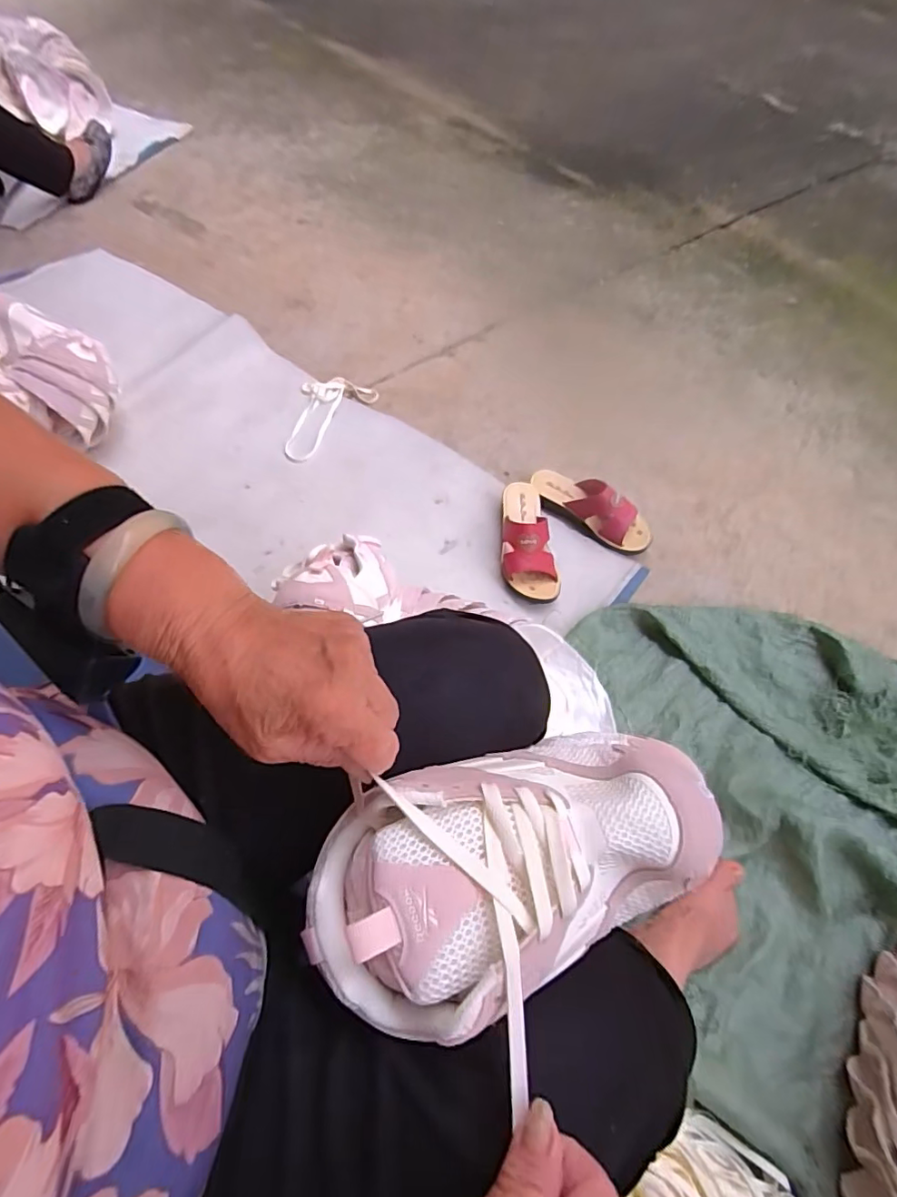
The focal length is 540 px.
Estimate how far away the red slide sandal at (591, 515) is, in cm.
93.5
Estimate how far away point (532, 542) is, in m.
0.849
